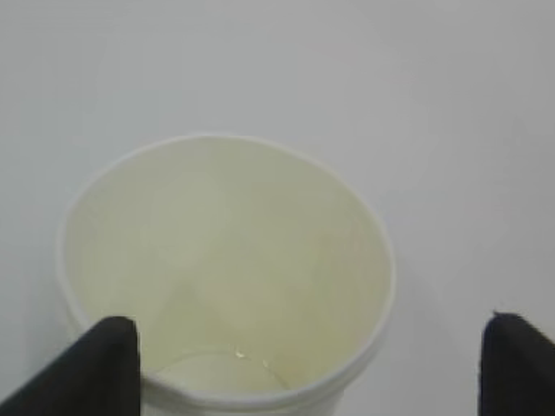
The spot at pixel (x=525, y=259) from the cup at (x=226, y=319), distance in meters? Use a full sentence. The segment joining the spot at pixel (x=525, y=259) and the cup at (x=226, y=319) has a length of 0.127m.
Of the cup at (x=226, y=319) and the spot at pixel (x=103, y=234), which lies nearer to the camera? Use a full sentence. Of the two, the cup at (x=226, y=319) and the spot at pixel (x=103, y=234), the one nearest the camera is the spot at pixel (x=103, y=234).
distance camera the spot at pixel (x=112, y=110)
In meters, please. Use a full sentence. Measured from the camera, the spot at pixel (x=112, y=110) is 0.314m away.
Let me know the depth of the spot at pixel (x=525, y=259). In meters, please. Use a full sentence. The scene depth at the spot at pixel (x=525, y=259) is 0.271m.
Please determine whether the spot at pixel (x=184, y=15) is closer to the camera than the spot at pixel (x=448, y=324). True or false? False
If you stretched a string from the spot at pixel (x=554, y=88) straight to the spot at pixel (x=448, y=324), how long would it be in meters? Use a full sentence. Taking depth into account, the spot at pixel (x=554, y=88) and the spot at pixel (x=448, y=324) are 0.183m apart.
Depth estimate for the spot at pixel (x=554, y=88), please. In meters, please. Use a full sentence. The spot at pixel (x=554, y=88) sits 0.368m from the camera.
